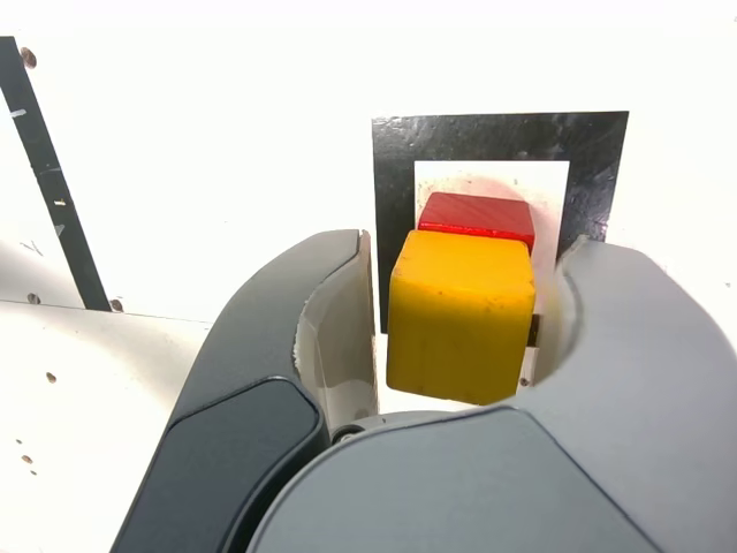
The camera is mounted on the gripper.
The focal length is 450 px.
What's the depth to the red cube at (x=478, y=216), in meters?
0.165
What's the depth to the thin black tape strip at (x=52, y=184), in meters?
0.243
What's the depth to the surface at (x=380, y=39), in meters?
0.173
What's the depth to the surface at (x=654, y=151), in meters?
0.167
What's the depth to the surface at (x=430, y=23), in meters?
0.167
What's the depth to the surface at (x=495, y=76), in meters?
0.169
